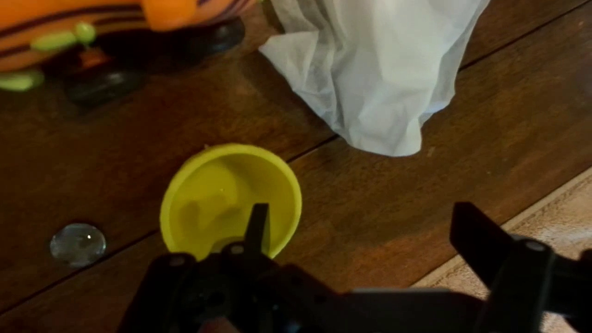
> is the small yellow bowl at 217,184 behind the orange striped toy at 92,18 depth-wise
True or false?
true
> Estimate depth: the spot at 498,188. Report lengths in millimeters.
approx. 264 millimeters
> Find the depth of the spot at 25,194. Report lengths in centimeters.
approx. 14.4 centimeters
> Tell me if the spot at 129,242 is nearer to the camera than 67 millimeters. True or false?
false
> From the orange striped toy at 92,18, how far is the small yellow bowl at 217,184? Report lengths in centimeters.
approx. 9.3 centimeters
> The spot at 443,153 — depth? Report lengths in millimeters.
approx. 231 millimeters
